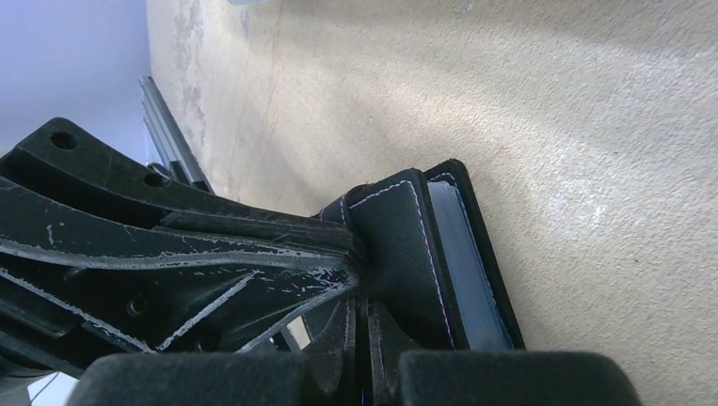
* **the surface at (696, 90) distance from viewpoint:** 3.2 inches
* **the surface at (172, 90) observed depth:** 19.0 inches
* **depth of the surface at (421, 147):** 6.0 inches
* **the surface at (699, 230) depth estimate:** 3.3 inches
